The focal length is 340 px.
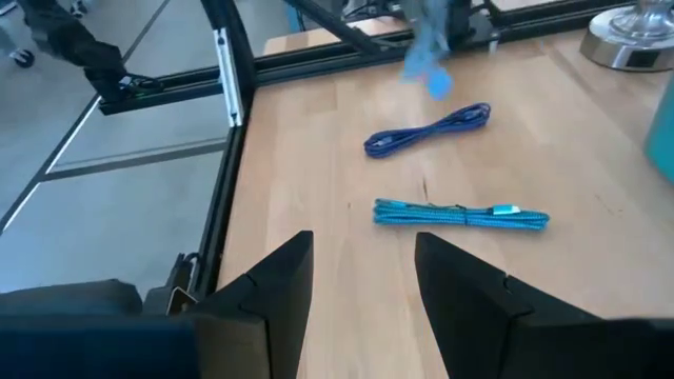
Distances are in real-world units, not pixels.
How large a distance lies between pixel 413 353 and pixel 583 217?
21.1 centimetres

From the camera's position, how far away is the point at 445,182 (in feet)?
1.254

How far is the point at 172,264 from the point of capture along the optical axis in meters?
1.361

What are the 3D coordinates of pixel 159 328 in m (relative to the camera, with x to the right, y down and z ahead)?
(-0.018, 0.014, 0.034)

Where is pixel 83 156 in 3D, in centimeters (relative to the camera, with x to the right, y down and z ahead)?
(-148.0, -18.8, 200.0)

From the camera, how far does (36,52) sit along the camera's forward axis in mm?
3243

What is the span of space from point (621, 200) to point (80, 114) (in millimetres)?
2928

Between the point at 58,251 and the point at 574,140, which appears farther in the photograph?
the point at 58,251

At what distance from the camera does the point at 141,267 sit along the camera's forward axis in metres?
1.382

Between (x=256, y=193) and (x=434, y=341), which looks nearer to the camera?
(x=434, y=341)

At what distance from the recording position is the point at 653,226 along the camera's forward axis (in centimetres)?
30.8

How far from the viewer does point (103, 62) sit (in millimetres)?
555

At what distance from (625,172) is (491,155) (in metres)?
0.129

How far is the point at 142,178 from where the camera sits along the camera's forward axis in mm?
1761

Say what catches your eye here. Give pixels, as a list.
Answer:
- teal cable [461,215]
- purple cable [429,128]

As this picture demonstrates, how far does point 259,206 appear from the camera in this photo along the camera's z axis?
0.407 meters

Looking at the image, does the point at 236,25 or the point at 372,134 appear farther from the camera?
the point at 236,25

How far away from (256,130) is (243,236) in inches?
7.52
